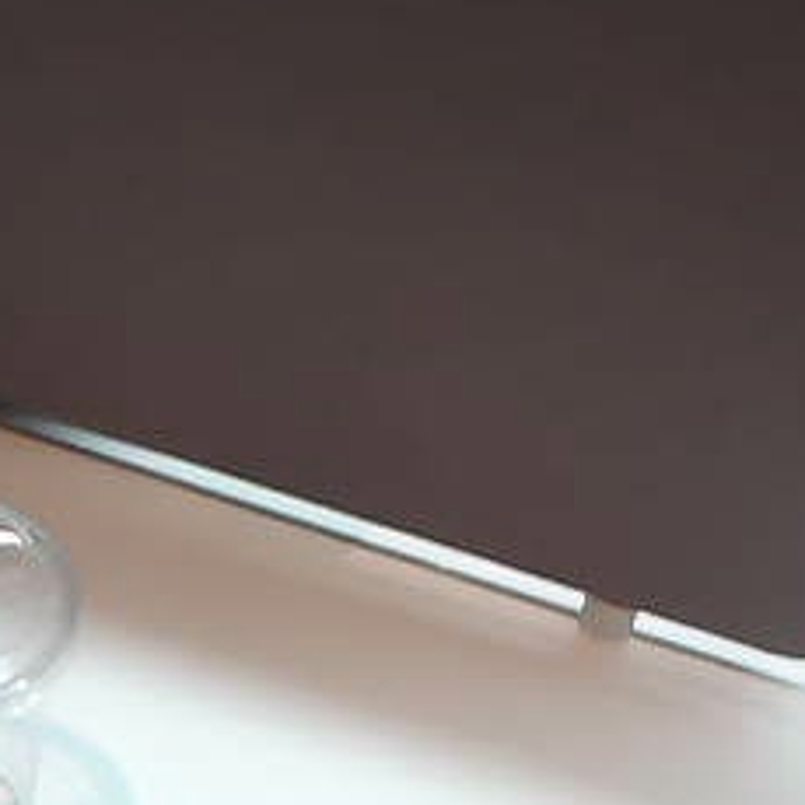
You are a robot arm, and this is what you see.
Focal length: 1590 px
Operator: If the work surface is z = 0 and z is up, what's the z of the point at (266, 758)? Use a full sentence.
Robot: Relative to the work surface, the height of the point at (266, 758) is 0 millimetres.
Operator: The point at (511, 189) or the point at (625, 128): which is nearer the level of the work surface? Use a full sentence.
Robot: The one that's lower is the point at (511, 189).
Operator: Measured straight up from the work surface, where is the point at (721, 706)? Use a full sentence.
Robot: The point at (721, 706) is 0 millimetres above the work surface.
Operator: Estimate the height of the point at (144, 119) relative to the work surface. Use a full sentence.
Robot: Measured up from the work surface, the point at (144, 119) is at 178 millimetres.
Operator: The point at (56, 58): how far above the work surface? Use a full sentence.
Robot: Measured up from the work surface, the point at (56, 58) is at 191 millimetres.
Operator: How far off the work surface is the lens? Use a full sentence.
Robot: The lens's height over the work surface is 443 millimetres.
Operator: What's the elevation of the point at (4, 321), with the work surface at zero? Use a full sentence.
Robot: Measured up from the work surface, the point at (4, 321) is at 68 millimetres.
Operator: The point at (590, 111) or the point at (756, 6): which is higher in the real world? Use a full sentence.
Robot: The one that's higher is the point at (756, 6).
